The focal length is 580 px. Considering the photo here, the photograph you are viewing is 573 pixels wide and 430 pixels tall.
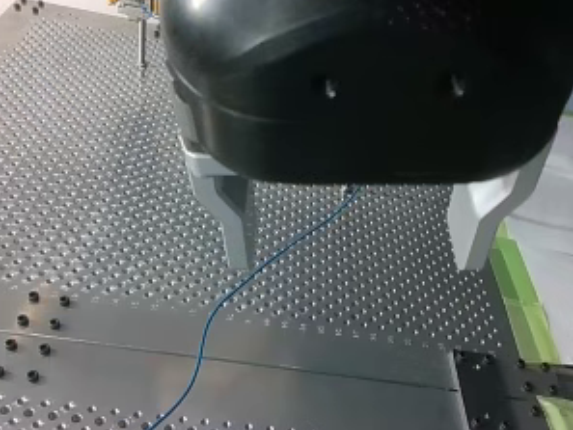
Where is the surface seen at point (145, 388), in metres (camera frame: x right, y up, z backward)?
(-0.131, -0.162, -0.547)

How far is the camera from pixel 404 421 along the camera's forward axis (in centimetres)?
56.7

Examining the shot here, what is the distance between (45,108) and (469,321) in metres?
0.643

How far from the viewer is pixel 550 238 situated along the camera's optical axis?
84.8 centimetres

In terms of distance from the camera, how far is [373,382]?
59.6 centimetres

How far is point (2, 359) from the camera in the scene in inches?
21.43

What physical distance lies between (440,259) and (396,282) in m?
0.087

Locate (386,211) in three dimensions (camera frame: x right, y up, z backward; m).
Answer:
(0.141, 0.005, -0.817)

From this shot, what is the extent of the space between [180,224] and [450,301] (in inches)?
13.50

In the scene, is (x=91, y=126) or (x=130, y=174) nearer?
(x=130, y=174)

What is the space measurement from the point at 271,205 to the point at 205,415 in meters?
0.319

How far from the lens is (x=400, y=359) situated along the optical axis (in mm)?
624

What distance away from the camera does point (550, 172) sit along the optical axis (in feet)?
3.313

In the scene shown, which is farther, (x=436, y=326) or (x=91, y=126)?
(x=91, y=126)

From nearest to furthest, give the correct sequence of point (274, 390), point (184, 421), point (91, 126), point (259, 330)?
1. point (184, 421)
2. point (274, 390)
3. point (259, 330)
4. point (91, 126)

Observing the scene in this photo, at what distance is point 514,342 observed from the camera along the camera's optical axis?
67.3 centimetres

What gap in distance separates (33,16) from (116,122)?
0.344 m

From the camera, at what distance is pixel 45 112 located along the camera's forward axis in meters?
0.846

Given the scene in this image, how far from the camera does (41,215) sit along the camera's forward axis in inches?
27.30

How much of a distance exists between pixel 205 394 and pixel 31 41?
27.96 inches

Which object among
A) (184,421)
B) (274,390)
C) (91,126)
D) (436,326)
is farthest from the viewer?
(91,126)

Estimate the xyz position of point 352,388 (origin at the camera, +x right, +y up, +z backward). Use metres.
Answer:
(0.066, -0.176, -0.585)

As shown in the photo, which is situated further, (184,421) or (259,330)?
(259,330)
